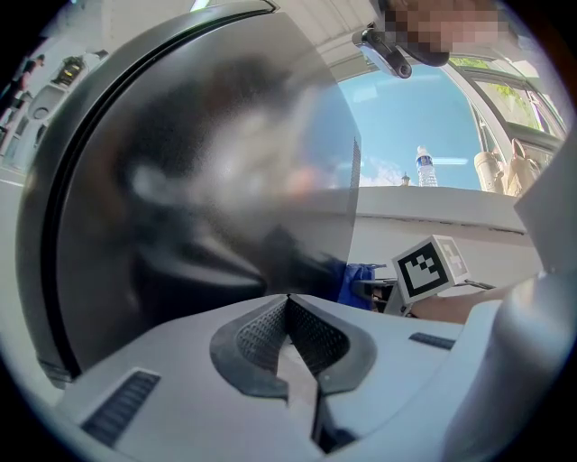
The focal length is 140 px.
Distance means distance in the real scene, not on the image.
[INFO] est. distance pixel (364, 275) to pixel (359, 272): 0.5 inches
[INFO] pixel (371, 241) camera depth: 14.9 inches
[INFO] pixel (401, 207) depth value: 12.6 inches
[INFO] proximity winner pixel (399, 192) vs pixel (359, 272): Pixel (359, 272)
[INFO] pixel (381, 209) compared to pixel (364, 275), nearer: Pixel (364, 275)
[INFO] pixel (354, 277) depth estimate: 9.9 inches
